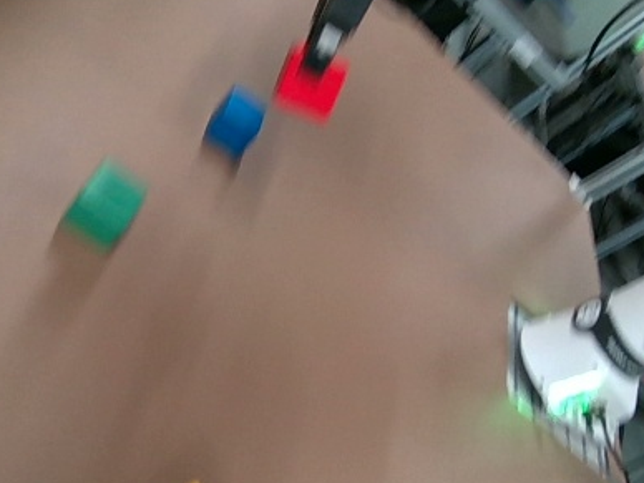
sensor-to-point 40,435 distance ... 463 mm
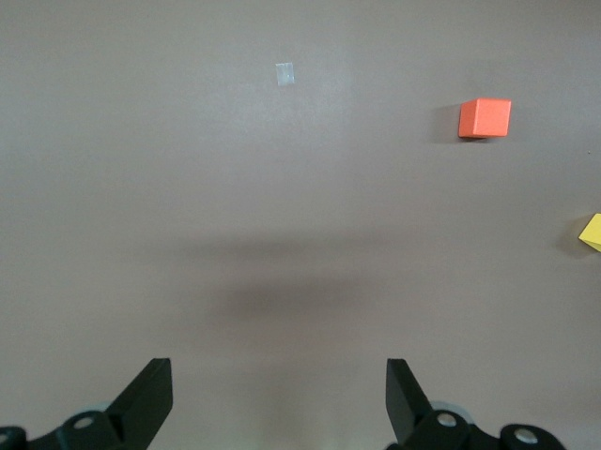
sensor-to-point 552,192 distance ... 573 mm
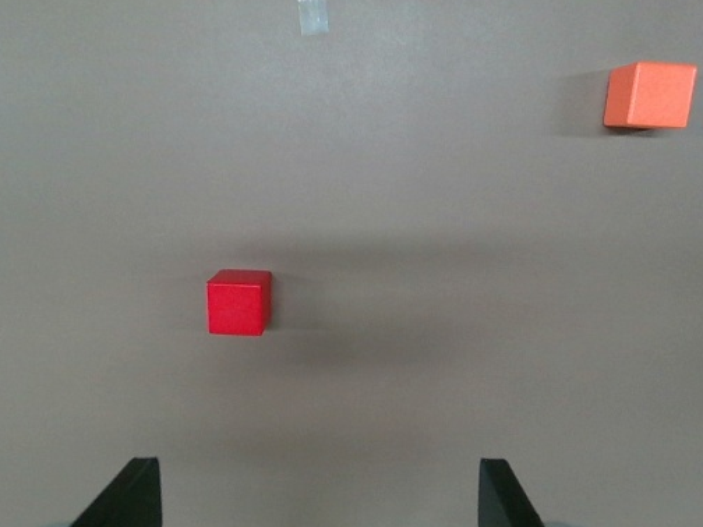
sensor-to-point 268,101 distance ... 484 mm
